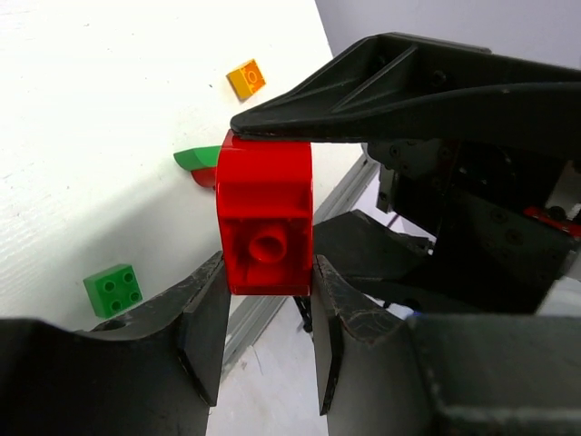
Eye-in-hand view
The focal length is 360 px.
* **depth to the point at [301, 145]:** 122 mm
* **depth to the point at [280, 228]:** 122 mm
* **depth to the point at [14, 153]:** 241 mm
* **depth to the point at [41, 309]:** 249 mm
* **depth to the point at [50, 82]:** 260 mm
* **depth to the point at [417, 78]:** 141 mm
